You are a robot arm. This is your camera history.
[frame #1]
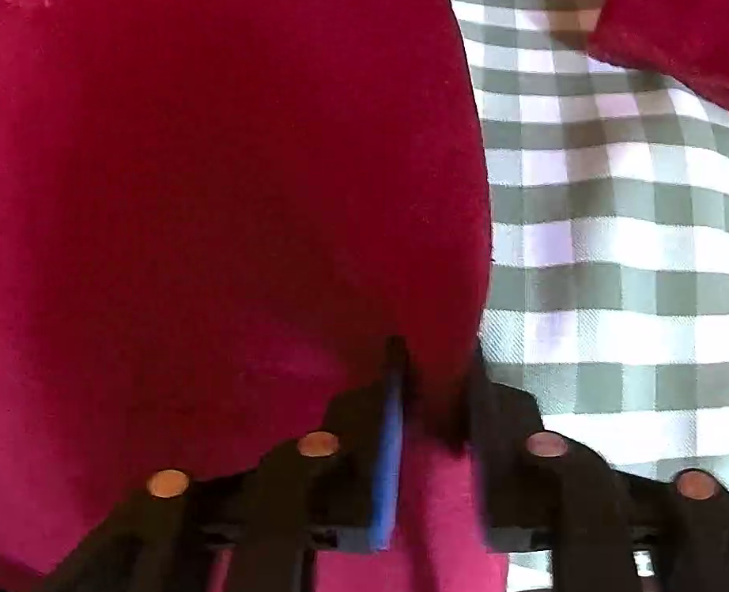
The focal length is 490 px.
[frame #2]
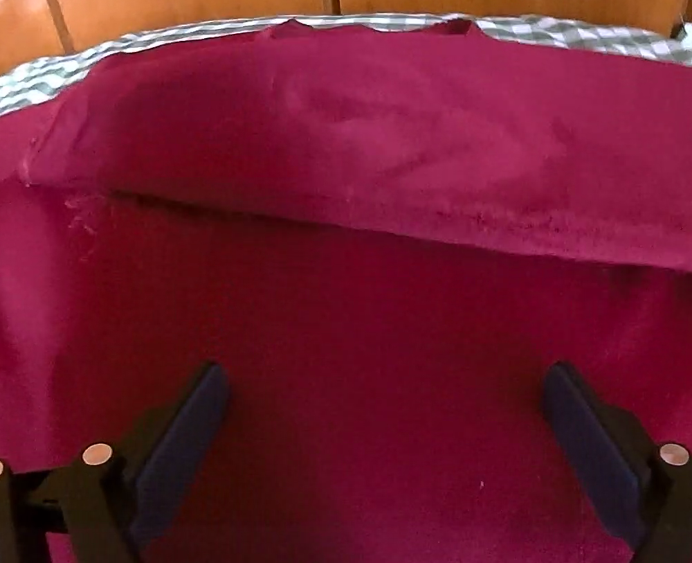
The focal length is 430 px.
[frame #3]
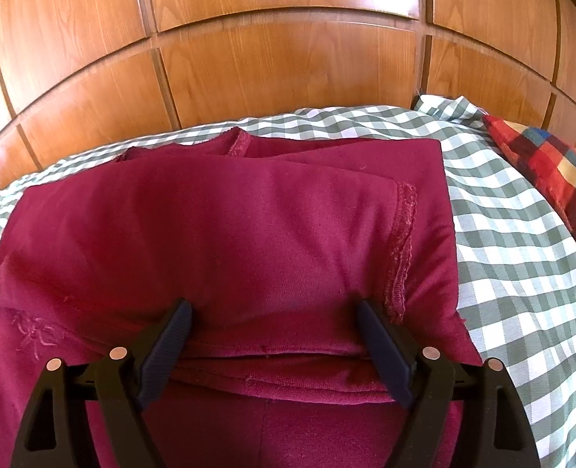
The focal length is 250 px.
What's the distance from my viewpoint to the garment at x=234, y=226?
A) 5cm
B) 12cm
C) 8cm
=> B
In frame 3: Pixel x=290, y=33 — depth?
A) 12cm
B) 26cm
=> B
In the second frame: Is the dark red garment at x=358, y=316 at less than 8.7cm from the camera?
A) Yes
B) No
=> B
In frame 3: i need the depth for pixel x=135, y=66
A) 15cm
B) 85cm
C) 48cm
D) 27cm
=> D
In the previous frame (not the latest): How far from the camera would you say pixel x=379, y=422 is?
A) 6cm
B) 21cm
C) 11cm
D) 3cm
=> C
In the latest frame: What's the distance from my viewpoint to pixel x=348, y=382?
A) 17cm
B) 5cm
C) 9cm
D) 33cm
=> C
